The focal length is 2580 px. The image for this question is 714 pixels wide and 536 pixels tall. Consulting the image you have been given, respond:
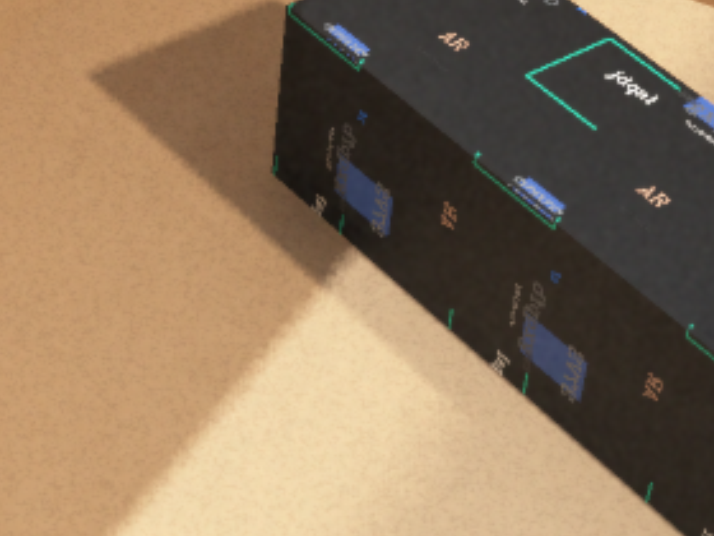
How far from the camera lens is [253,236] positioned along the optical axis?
47.4 cm

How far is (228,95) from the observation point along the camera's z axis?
505 mm

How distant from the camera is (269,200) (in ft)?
1.58

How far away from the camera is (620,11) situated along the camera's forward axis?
21.14 inches

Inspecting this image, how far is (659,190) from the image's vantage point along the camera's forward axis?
1.409 feet
